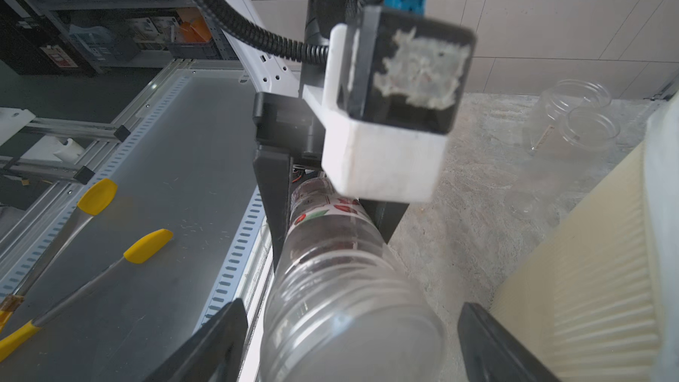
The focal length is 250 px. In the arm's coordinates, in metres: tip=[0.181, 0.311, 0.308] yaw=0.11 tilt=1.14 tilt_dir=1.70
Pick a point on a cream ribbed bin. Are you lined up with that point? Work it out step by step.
Cream ribbed bin: pixel (578, 302)
Going straight down, the gripper lands at: (360, 367)
Offset right in the image ≈ 0.146 m
Offset up in the image ≈ 0.023 m
Image right, in the arm's axes = (cos(yaw), sin(yaw)) = (cos(0.11), sin(0.11)) = (0.994, 0.110)
Image up, in the arm's axes = (-sin(yaw), cos(yaw)) = (-0.110, 0.994)
Move = offset right × image right + offset up × image up = 0.146 × (0.994, 0.110) + 0.023 × (-0.110, 0.994) = (0.143, 0.039) m
Goal = tip + move = (0.181, 0.311) + (0.143, 0.039) = (0.324, 0.350) m
Length of the move = √(0.143² + 0.039²) = 0.148 m
Lined up (within 0.02 m)? 0.148 ≥ 0.02, so no
